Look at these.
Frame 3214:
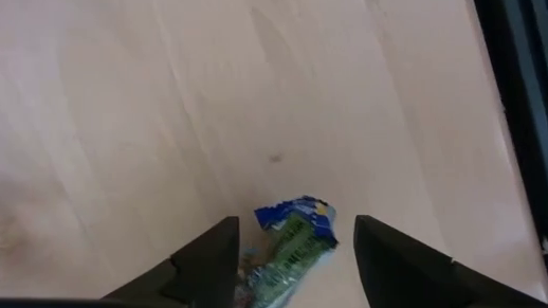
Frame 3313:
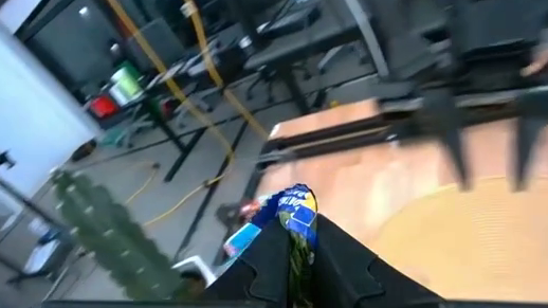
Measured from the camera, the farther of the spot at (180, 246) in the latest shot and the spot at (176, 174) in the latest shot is the spot at (176, 174) in the latest shot.
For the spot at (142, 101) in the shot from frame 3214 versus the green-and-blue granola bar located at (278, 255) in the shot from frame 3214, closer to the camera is the green-and-blue granola bar located at (278, 255) in the shot from frame 3214.
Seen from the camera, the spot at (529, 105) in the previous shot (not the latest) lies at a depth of 168 millimeters.
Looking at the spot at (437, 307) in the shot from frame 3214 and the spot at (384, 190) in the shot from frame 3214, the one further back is the spot at (384, 190) in the shot from frame 3214.
